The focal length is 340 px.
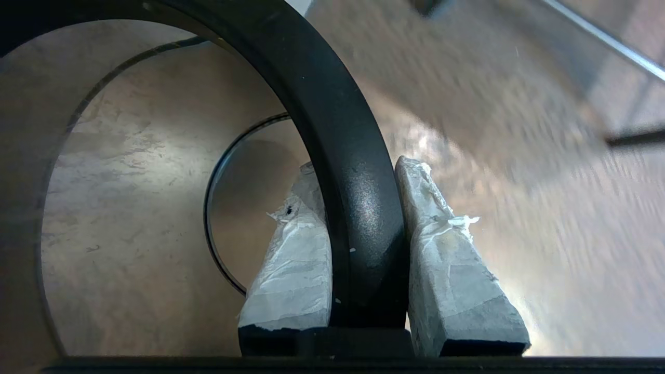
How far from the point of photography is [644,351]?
25.81 inches

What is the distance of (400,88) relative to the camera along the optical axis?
24.17 inches

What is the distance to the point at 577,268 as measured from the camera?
2.160 ft

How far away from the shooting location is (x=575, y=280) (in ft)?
2.16

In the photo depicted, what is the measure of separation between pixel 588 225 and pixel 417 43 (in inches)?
19.68

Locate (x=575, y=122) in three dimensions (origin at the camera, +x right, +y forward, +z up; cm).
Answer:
(49.6, 67.4, 13.7)

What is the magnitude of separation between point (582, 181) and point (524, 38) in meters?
0.31

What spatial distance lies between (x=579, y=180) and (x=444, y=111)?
317 millimetres

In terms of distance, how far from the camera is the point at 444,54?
646mm

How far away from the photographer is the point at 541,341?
64.2 centimetres

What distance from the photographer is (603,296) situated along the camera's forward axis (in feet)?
2.19

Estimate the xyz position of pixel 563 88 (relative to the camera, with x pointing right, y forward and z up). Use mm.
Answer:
(472, 674, 207)

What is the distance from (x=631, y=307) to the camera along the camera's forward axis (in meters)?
0.68

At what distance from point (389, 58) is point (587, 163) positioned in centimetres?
45.9

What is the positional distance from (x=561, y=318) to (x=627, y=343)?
0.17 meters

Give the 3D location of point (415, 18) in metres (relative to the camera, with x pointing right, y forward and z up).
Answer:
(0.159, 0.638, 0.329)

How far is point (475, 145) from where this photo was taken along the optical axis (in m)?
0.64

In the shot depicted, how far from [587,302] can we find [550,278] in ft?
0.31
